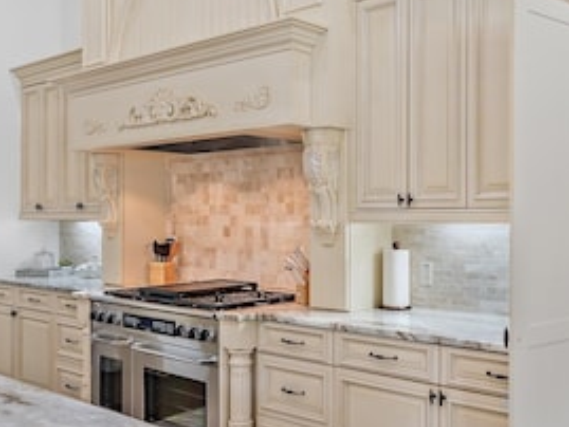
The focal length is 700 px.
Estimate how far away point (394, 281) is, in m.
3.449
